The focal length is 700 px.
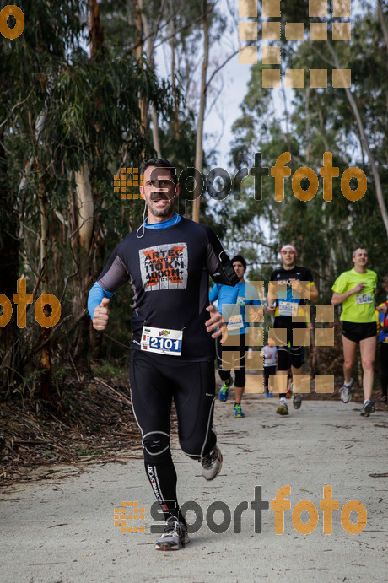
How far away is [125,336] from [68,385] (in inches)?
294

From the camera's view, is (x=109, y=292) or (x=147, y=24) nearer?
(x=109, y=292)

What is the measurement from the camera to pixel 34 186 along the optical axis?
8444 mm

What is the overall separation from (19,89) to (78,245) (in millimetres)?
2367

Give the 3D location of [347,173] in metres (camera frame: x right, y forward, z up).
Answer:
(5.06, 23.33, 3.88)

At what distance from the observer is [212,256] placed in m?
3.97

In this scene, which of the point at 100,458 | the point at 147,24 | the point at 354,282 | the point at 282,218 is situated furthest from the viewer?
the point at 282,218

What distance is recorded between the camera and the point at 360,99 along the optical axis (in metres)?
23.2

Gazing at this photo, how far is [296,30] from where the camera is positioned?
75.1ft

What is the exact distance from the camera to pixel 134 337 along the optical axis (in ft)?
13.0

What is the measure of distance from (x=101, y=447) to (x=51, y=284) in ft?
9.04

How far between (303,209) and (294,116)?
8442 millimetres

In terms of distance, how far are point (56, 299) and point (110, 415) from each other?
5.68 ft

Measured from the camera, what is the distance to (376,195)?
867 inches

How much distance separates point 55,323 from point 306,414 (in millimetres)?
3865

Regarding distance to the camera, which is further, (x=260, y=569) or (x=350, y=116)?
(x=350, y=116)

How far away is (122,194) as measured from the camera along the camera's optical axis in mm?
13450

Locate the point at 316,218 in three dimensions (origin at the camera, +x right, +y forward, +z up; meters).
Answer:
(4.34, 25.03, 2.59)

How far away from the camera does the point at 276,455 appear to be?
249 inches

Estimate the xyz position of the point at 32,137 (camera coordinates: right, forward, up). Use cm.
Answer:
(-203, 885, 193)

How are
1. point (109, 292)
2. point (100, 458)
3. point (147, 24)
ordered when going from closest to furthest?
point (109, 292) < point (100, 458) < point (147, 24)

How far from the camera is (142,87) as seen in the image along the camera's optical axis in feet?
34.3

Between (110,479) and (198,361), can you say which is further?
(110,479)
